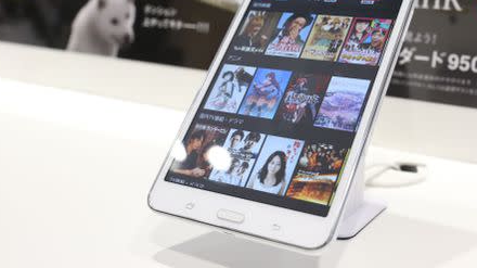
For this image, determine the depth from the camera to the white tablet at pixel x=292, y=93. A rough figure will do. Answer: Around 55cm.
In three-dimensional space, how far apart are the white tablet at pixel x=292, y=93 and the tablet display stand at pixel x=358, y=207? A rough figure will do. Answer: Around 9cm.
